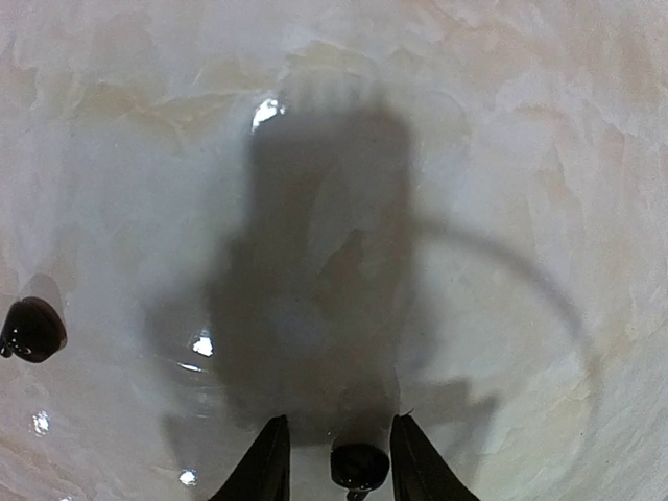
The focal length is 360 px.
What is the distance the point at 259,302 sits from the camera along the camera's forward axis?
3.28 inches

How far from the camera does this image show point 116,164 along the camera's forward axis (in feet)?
0.233

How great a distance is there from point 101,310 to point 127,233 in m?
0.024

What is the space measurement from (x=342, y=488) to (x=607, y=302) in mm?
112

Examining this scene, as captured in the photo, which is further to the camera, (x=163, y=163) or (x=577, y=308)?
(x=577, y=308)

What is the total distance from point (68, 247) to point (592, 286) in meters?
0.154

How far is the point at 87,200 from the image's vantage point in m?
0.072

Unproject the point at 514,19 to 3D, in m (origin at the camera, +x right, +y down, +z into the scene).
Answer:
(0.046, -0.060, 0.071)

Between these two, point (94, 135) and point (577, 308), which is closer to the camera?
point (94, 135)

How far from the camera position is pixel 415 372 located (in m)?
0.093

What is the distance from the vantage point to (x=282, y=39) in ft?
0.224

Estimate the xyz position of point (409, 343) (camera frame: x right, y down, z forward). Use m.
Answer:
(0.020, 0.025, 0.091)

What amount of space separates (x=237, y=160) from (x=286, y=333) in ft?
0.141

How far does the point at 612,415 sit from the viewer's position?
0.116m

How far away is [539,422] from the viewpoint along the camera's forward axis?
10.8cm

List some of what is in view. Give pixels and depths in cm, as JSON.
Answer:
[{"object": "black earbud", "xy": [358, 463], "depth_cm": 9.1}]

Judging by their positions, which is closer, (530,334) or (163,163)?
(163,163)

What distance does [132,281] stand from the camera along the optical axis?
3.09 inches
